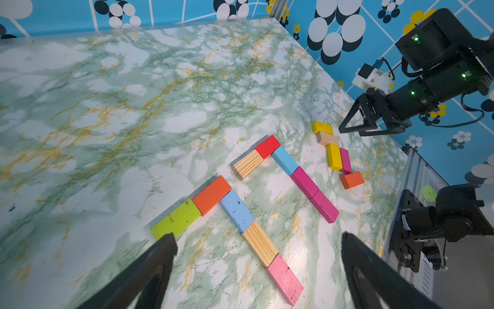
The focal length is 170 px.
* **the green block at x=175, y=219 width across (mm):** 30
